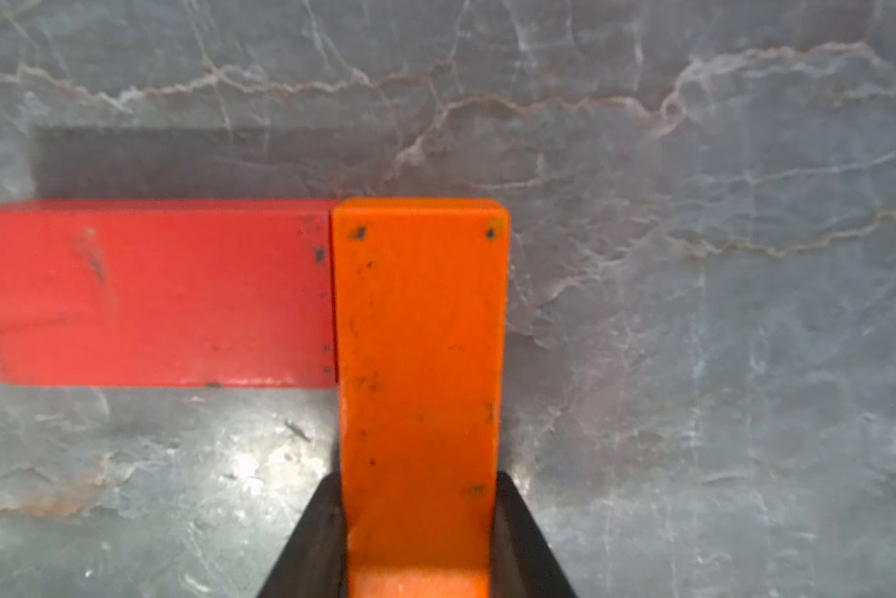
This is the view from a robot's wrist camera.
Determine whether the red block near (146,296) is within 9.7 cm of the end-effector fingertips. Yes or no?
yes
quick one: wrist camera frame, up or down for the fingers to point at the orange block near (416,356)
up
